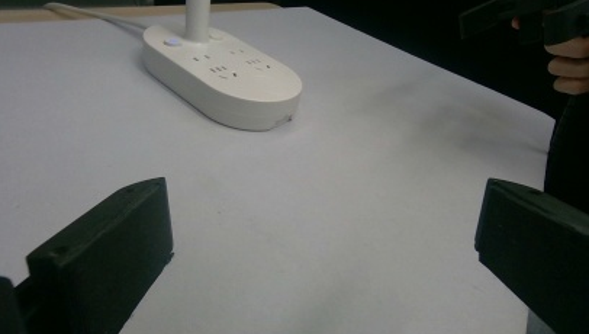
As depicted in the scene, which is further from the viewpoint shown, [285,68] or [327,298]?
[285,68]

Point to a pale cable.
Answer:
[96,15]

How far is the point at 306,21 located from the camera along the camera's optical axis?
1.863 feet

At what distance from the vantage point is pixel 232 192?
0.216 m

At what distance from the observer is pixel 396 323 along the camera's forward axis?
6.73 inches

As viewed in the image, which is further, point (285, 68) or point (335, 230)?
point (285, 68)

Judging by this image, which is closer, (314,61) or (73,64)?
(73,64)

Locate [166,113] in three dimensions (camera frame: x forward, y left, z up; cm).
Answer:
(26.5, 10.8, 4.5)

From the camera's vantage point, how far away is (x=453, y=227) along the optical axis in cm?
24.2

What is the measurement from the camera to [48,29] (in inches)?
12.84

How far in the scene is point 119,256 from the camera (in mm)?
69

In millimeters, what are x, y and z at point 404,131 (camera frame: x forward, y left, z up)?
(340, -118, 38)

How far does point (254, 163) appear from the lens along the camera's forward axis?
24.4 cm

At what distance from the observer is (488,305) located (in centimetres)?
19.3

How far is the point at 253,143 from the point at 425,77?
1.142 ft

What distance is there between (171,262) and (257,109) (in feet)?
0.458

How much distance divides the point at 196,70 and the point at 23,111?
12.8 cm

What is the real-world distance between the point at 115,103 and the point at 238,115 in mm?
102
